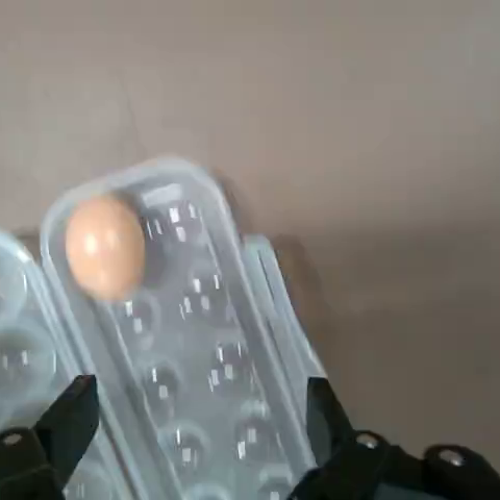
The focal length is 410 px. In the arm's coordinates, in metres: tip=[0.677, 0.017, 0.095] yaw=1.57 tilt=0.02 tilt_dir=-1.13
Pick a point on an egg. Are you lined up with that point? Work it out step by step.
Egg: pixel (104, 247)
Going straight down, the gripper lands at: (217, 318)
Gap right in the image ≈ -0.056 m
Gap up in the image ≈ 0.048 m
Image right, in the arm's axes = (cos(yaw), sin(yaw)) = (cos(1.57), sin(1.57)) = (0.001, 1.000)
Image up, in the arm's axes = (-sin(yaw), cos(yaw)) = (-1.000, 0.001)
Move = gap right × image right + gap up × image up = -0.056 × (0.001, 1.000) + 0.048 × (-1.000, 0.001) = (-0.048, -0.056) m
Target = tip + move = (0.677, 0.017) + (-0.048, -0.056) = (0.629, -0.039) m
Distance to move = √((-0.048)² + (-0.056)²) = 0.074 m
Lined up (within 0.02 m)? 0.074 ≥ 0.02, so no
